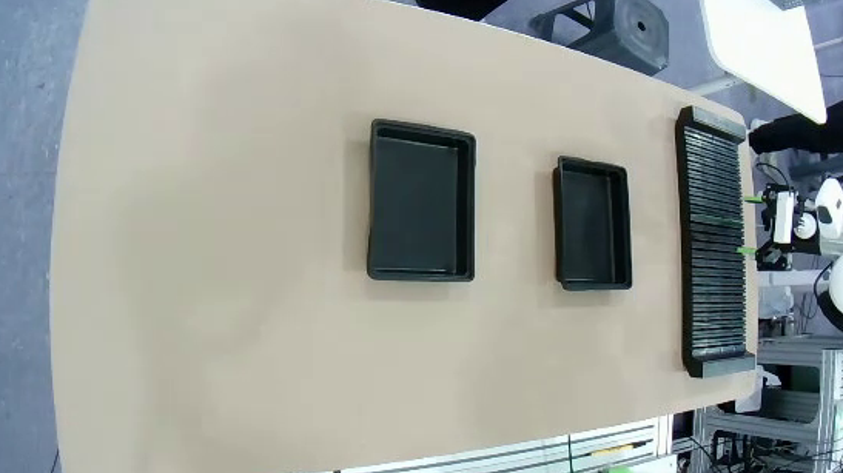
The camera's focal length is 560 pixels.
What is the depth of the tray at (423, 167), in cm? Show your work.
Actual size ≈ 12.8 cm
Edges: (372, 200), (474, 201)
Apparent size = √((474 - 372)² + (201 - 200)²) = 102 px
Distance from the camera = focal length × actual size / apparent size = 560 × 12.8 / 102 = 70.3 cm
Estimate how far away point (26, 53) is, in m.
1.051
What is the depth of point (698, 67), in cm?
228.8
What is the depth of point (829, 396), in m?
1.531
